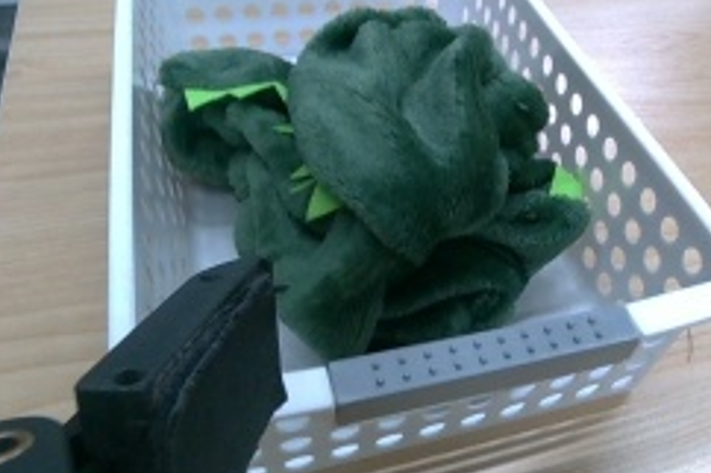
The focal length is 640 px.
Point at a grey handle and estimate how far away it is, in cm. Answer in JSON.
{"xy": [406, 380], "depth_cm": 14.9}
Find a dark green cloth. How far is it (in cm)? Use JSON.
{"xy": [398, 139], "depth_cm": 17.3}
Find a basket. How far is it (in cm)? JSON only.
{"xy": [656, 271], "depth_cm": 22.2}
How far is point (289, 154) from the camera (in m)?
0.218
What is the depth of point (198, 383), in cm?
7.0
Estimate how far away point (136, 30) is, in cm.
24.0
